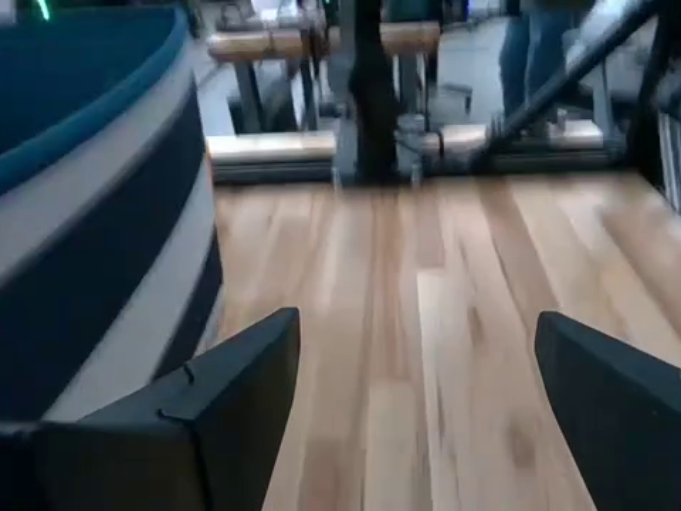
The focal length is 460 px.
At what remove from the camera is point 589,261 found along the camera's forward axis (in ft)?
1.478

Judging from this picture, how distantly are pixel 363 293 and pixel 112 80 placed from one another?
279 mm

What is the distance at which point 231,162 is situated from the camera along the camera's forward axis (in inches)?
27.47

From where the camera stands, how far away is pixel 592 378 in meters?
0.078

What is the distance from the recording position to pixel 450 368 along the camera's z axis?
0.372m

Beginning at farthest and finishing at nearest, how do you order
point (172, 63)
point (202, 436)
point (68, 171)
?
1. point (172, 63)
2. point (68, 171)
3. point (202, 436)

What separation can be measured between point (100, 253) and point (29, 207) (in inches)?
2.06

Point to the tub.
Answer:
(57, 213)

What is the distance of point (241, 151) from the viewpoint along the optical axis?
0.716 m

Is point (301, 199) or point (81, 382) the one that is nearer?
point (81, 382)

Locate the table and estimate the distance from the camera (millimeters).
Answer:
[447, 312], 421 millimeters

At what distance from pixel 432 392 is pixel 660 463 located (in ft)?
1.005

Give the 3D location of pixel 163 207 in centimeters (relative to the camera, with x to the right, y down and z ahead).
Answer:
(-10.7, -2.9, 29.1)

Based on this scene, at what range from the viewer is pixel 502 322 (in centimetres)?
40.2

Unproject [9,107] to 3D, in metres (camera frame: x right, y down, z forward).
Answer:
(-0.261, -0.117, 0.386)

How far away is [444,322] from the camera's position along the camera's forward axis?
0.412m

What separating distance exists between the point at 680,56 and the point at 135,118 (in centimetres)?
62.3

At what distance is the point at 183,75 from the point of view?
33.2 cm

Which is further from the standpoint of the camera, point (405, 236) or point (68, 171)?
point (405, 236)
